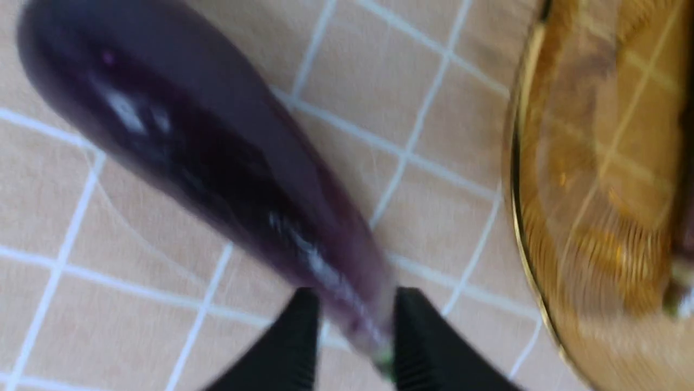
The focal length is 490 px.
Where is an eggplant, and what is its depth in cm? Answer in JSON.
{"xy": [206, 146], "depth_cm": 12.9}
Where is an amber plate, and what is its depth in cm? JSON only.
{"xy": [597, 163], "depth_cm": 22.3}
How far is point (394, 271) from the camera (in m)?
0.197
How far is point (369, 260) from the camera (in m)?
0.165
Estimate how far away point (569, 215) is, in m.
0.222
